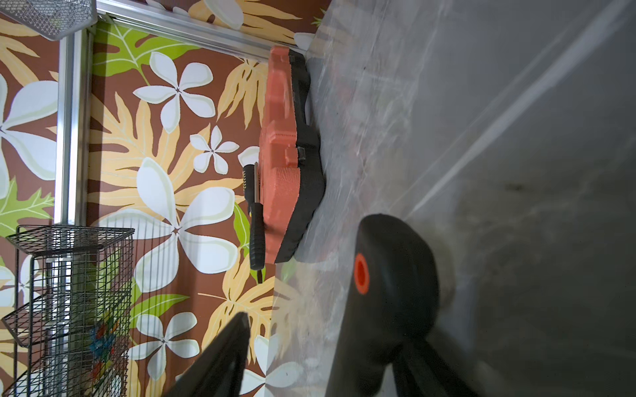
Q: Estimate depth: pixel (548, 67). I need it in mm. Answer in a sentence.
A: The camera depth at pixel (548, 67) is 62mm.
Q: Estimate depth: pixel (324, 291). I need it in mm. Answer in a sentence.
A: The camera depth at pixel (324, 291) is 209mm.
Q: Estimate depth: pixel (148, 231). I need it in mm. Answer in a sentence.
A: The camera depth at pixel (148, 231) is 465mm.
